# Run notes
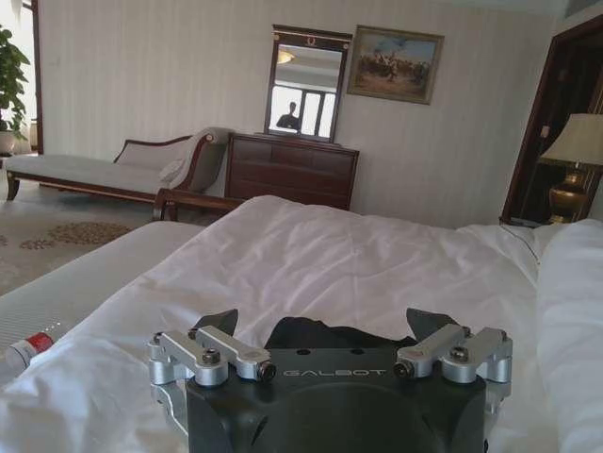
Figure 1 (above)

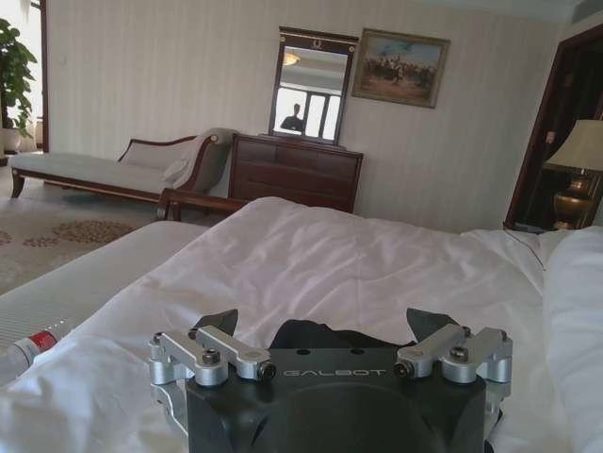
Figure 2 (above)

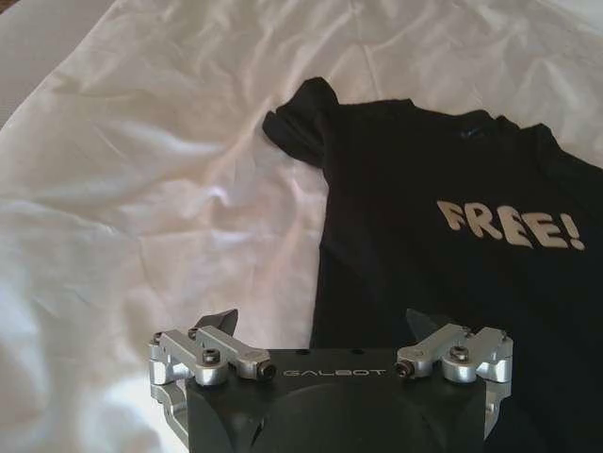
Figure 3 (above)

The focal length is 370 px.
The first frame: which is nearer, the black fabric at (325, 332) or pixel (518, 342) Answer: The black fabric at (325, 332)
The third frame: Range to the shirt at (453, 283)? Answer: About 33.3 cm
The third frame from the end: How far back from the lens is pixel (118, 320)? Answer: About 56.9 cm
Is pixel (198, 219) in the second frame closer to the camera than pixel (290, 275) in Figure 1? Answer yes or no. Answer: No
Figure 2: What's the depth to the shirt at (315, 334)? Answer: About 58.1 cm
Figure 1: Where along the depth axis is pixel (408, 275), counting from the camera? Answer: About 104.3 cm
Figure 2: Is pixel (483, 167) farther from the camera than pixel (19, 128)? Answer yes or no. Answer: No
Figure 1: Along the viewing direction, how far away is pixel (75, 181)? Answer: About 323.9 cm
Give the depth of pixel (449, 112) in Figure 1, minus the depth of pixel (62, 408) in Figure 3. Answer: 322.9 cm
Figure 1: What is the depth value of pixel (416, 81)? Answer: About 341.4 cm
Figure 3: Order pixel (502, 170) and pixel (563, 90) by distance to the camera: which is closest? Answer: Pixel (502, 170)
